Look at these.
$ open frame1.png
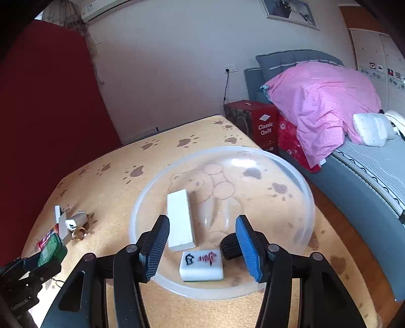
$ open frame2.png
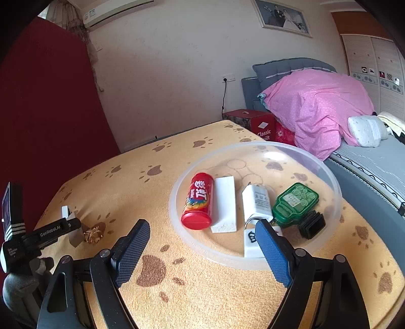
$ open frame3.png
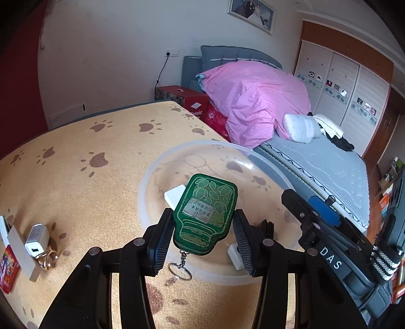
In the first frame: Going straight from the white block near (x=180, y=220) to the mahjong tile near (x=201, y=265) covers 7 cm.
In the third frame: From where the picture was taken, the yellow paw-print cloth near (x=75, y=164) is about 22 cm away.
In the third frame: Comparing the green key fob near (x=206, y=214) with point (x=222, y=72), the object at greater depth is point (x=222, y=72).
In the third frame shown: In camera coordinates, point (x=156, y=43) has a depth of 111 cm.
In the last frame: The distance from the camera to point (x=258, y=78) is 108 cm.
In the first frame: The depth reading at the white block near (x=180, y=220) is 19 cm.
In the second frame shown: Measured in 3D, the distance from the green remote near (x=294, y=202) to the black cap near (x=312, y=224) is 4 cm.
